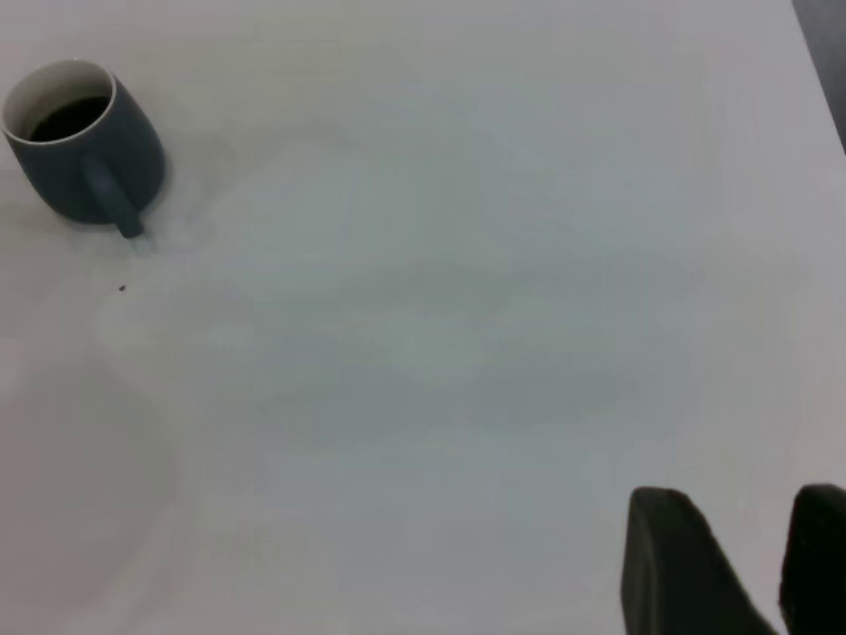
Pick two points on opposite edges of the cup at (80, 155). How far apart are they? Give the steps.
True size ≈ 9.0 cm
Endpoints: (34, 187), (144, 113)
Size in pixels = √((144 − 34)² + (187 − 113)²) = 133 px
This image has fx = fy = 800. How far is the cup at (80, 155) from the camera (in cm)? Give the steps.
Depth = focal length × true size / size in pixels = 800 × 9.0 / 133 = 54.1 cm
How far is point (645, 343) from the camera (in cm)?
53.2
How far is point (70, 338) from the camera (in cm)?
55.0
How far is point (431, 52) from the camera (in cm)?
67.5
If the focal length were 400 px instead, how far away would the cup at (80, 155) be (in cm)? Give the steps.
Depth = focal length × true size / size in pixels = 400 × 9.0 / 133 = 27.1 cm
